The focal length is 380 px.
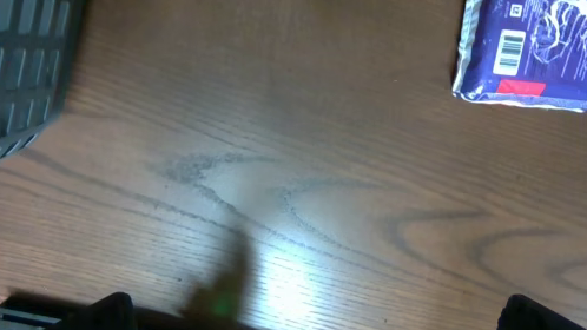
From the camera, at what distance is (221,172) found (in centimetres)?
36.5

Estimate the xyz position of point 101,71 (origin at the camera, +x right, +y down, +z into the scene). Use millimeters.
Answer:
(-166, -81, 344)

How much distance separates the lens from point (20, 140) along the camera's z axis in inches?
11.73

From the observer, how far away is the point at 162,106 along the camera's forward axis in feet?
1.152

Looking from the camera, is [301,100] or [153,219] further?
[153,219]

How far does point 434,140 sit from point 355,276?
15.9 cm

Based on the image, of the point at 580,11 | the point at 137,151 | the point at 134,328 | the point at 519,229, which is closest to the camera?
the point at 134,328

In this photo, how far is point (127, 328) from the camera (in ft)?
0.310

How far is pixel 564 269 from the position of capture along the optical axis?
396 millimetres

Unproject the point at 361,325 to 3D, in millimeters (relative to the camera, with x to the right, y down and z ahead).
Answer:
(74, 175, 406)

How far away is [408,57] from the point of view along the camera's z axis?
1.127 feet

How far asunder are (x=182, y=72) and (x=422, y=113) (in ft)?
0.726

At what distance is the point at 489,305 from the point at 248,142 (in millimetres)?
317

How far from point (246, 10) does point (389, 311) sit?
1.088ft

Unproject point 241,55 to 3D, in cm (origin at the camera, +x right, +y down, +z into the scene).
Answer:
(-4.5, -9.5, 34.2)

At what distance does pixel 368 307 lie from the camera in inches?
15.77

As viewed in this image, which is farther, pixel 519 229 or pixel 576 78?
pixel 519 229

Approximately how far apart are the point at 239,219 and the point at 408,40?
229 millimetres

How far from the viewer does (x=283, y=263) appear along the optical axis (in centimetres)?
38.7

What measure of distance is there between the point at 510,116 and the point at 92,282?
1.454ft

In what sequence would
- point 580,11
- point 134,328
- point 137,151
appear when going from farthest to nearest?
point 137,151
point 580,11
point 134,328

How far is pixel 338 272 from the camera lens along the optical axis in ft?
1.281
